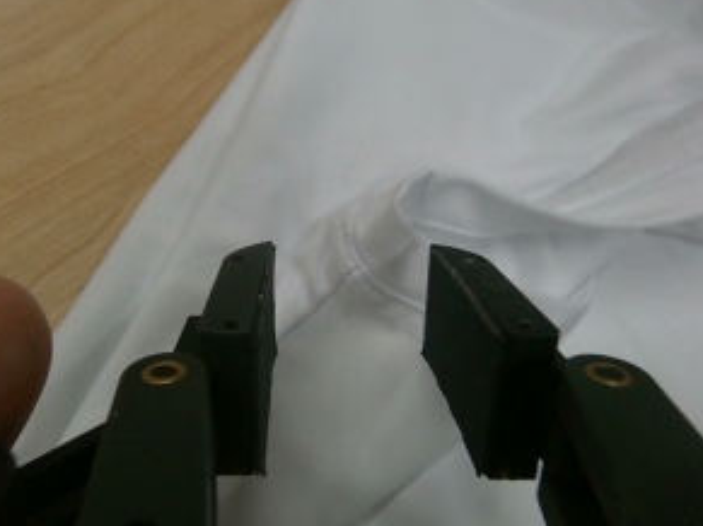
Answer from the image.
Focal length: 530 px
**Question:** In this image, is the spot at pixel column 39, row 283 over 8.8 centimetres away from the camera? Return JSON.
**Answer:** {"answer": true}

**Question:** How far is the spot at pixel column 107, row 334 from the spot at pixel column 138, row 73 (cm)? Return JSON.
**Answer:** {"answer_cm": 8.3}

**Question:** How much is the distance from the spot at pixel column 399, row 474 to the spot at pixel column 39, row 283 (cm)? Return JSON.
**Answer:** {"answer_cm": 9.9}

